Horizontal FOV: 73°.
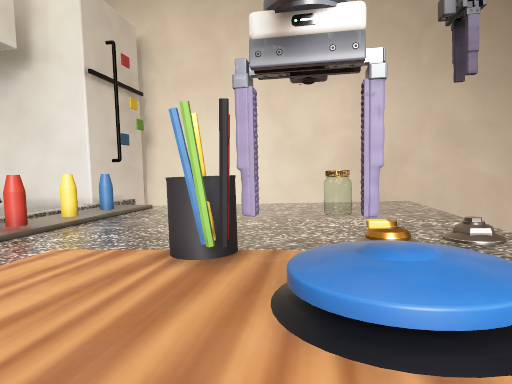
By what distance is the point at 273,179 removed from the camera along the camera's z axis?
281.7 cm

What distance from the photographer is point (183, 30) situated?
2870mm

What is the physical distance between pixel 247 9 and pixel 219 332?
2992mm

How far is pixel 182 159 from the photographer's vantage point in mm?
387

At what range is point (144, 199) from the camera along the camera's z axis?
118.81 inches

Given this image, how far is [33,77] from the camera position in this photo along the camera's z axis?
2214 mm

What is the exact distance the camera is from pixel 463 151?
8.416 feet

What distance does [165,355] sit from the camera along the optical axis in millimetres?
195

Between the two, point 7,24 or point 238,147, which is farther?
point 7,24

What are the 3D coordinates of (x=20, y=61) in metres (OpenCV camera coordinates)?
(-1.526, -0.846, 2.223)

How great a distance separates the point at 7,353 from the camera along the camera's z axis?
0.204 m

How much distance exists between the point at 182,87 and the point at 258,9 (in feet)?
2.882

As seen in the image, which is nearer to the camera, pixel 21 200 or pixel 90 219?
pixel 21 200

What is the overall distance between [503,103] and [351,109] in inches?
42.26

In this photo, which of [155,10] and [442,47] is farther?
[155,10]

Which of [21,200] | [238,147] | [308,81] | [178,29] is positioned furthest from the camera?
[178,29]

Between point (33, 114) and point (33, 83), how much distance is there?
19.8 cm

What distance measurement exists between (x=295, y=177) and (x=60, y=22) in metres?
1.923

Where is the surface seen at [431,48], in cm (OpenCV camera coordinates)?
(131.0, -107.1, 256.1)

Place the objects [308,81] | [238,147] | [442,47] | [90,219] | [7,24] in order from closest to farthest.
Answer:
[238,147] → [308,81] → [90,219] → [7,24] → [442,47]

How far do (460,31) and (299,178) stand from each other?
84.71 inches

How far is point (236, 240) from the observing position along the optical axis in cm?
44.9

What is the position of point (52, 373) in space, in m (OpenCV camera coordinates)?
(-0.107, 0.096, 0.181)
